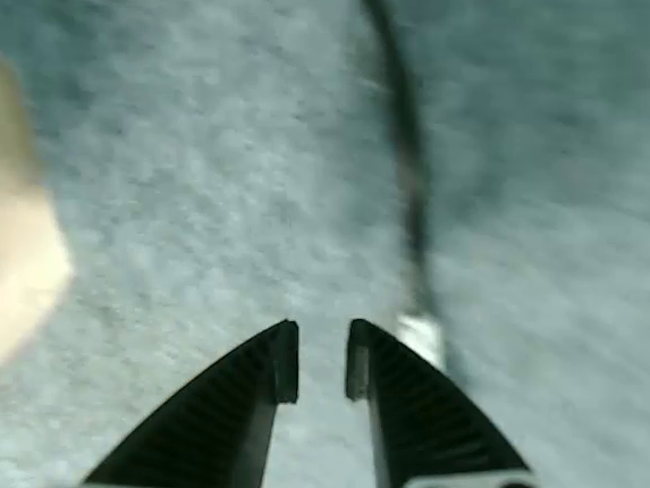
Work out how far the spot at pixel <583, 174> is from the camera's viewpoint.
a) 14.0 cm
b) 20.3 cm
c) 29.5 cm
a)
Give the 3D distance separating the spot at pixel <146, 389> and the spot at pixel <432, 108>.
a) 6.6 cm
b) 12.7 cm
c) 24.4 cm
b)
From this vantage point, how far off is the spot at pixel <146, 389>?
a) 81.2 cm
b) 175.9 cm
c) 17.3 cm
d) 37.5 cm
c)
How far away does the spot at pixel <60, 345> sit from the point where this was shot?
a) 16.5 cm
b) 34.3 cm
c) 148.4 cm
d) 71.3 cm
a)
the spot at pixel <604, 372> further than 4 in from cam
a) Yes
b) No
a)
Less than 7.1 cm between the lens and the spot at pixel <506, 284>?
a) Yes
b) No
b)
